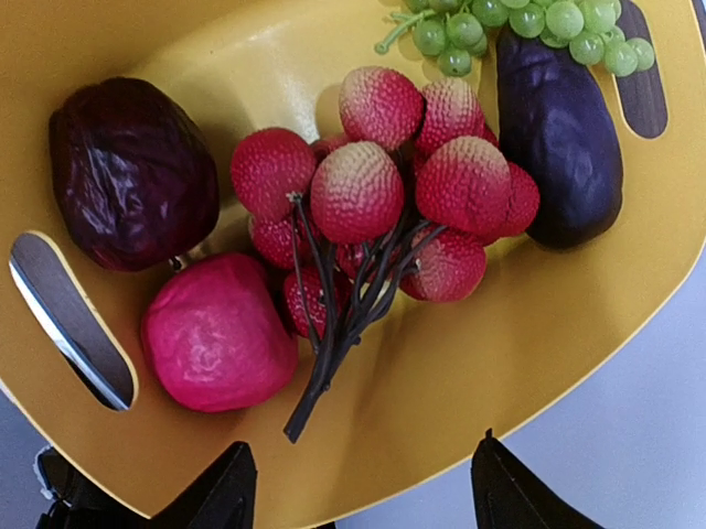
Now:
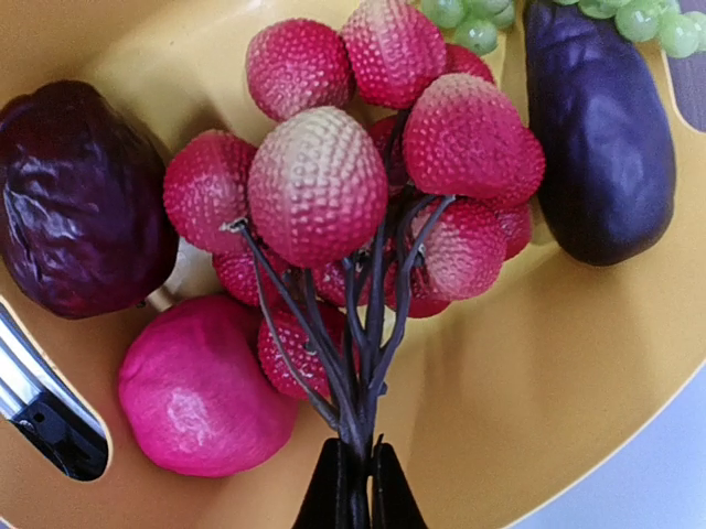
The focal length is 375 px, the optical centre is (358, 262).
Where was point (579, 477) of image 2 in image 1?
[545, 407]
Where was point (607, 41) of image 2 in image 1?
[563, 65]
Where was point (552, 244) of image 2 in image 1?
[523, 236]
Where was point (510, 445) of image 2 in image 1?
[485, 385]
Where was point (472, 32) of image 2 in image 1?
[451, 59]
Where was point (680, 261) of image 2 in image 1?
[631, 245]
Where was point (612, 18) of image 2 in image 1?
[567, 46]
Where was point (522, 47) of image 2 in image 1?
[494, 71]
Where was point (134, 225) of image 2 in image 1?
[193, 184]
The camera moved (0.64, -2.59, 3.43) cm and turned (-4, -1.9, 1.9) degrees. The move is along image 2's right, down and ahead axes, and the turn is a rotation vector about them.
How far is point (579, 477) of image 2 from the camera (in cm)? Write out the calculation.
Same point in image 1: (545, 407)
Lens distortion: too large to triangulate
Depth: about 9.6 cm
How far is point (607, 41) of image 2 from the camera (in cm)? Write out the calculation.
Same point in image 1: (563, 65)
Lens distortion: too large to triangulate
Depth: about 11.0 cm
